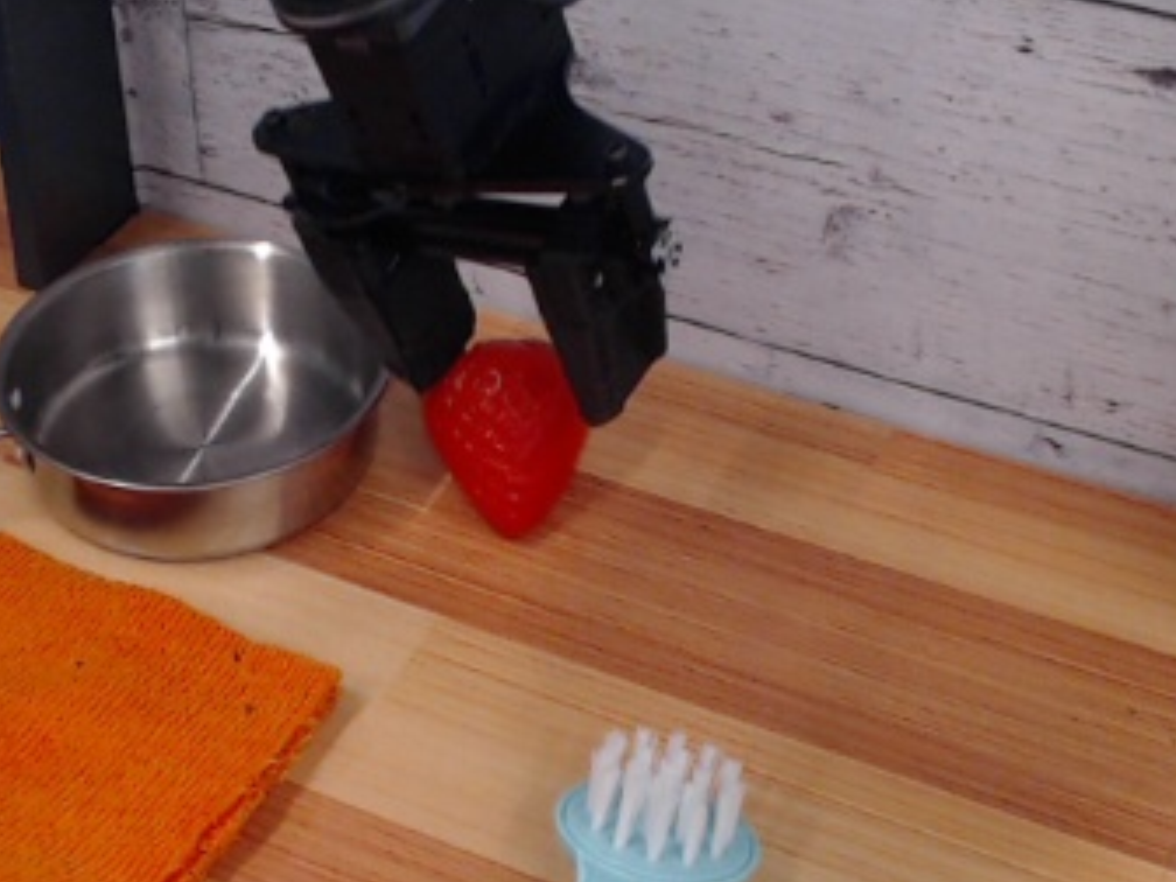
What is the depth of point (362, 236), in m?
0.47
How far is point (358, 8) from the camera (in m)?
0.40
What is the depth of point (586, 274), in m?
0.43
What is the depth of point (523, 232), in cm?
44.5
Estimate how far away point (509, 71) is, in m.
0.44
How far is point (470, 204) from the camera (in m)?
0.46
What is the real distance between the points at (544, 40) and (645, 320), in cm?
6.4
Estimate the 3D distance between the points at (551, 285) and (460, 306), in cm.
7.2
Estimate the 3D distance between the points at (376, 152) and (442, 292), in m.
0.06
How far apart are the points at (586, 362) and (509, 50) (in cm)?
6.6
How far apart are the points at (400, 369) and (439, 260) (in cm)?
2.7
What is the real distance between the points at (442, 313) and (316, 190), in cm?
4.5
